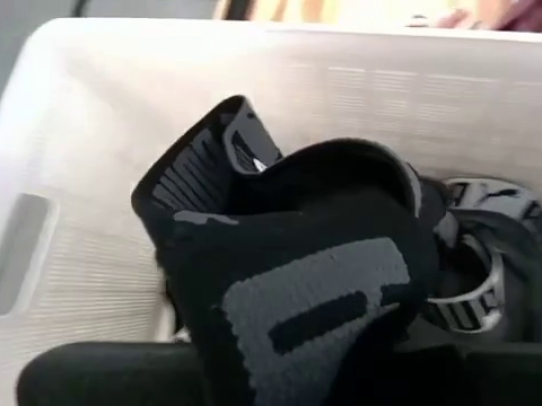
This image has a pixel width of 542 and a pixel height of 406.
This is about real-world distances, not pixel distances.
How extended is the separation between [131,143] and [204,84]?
4.03 inches

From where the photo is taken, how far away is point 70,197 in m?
0.273

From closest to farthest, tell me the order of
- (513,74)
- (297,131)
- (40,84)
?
(513,74) → (40,84) → (297,131)

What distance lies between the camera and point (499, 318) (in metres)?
0.207

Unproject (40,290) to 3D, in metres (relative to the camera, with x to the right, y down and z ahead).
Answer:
(-0.162, 0.062, 0.261)

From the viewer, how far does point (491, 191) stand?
264 mm

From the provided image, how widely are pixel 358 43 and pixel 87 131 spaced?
0.674 ft

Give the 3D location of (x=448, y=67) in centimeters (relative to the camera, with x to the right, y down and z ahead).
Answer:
(8.9, -6.8, 17.8)

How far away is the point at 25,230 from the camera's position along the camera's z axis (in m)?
0.247

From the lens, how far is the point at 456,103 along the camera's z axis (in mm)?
204

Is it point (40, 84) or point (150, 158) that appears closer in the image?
point (40, 84)

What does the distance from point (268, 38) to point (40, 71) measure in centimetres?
15.2

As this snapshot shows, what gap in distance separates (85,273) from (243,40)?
0.218 meters

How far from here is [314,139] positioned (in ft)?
0.956

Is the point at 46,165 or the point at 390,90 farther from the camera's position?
the point at 46,165

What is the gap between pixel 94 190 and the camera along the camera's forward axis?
0.291 m

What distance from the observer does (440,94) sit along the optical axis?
0.200m
